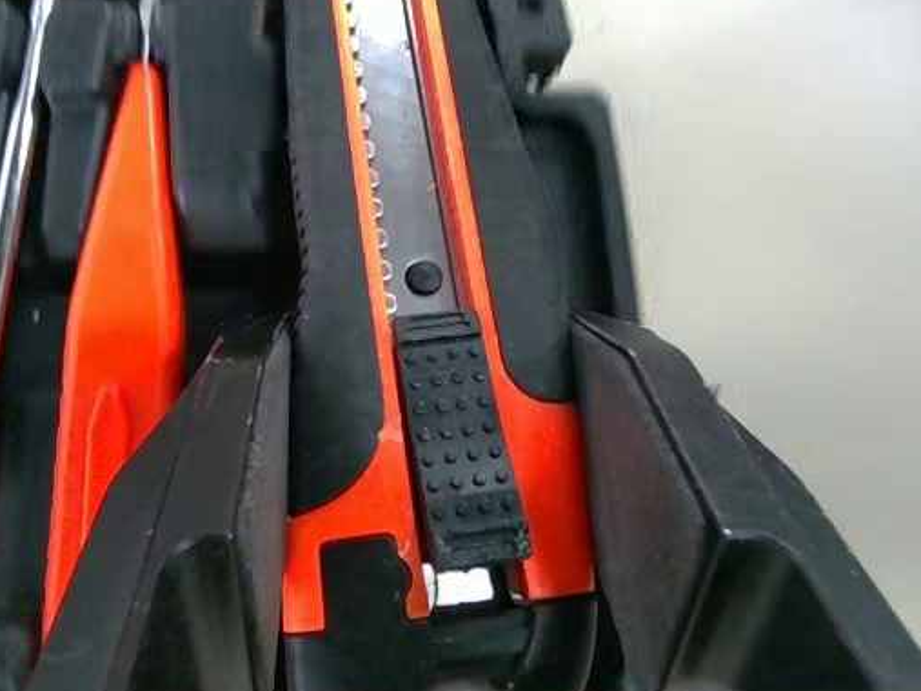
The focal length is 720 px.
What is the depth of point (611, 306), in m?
0.103
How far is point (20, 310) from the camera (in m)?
0.110
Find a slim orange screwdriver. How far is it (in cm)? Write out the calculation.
Pixel: (124, 322)
Edge pixels: (69, 308), (183, 317)
Size in the image = √((183 − 69)² + (317 − 308)²) = 114 px
Actual size ≈ 1.7 cm
Distance = focal length × actual size ÷ size in the image = 720 × 1.7 ÷ 114 = 10.7 cm
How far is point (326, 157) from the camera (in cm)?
11.0
